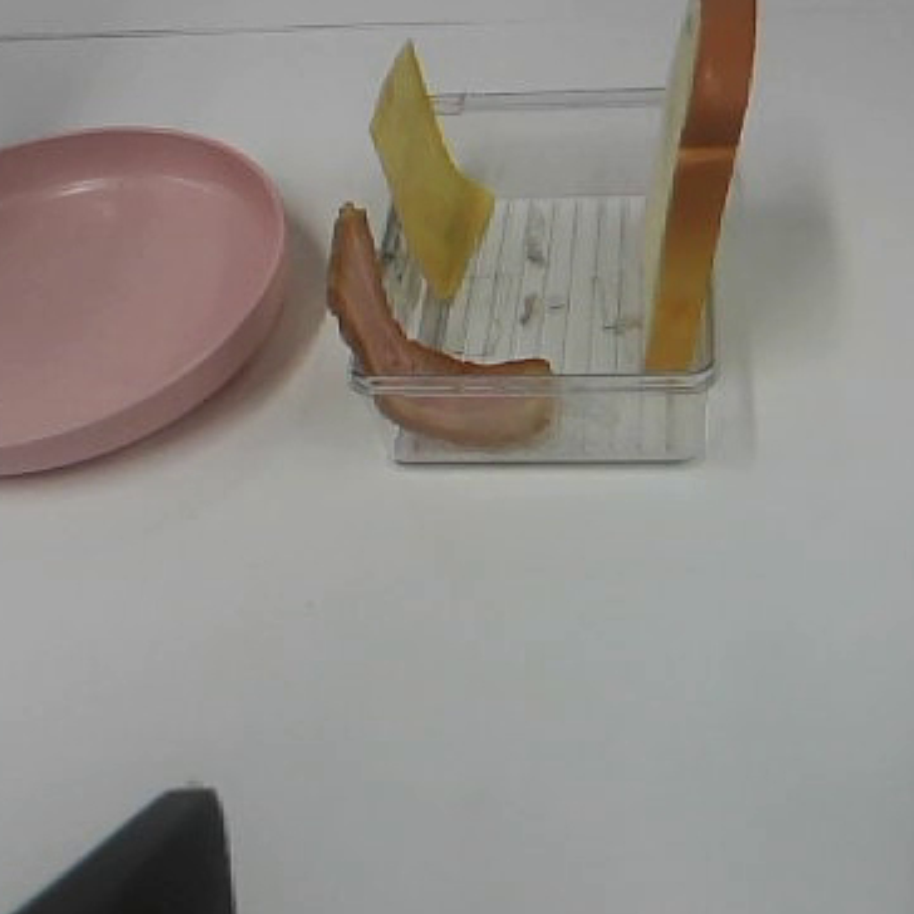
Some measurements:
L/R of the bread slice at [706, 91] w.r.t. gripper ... right
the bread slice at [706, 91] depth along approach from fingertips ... 34 cm
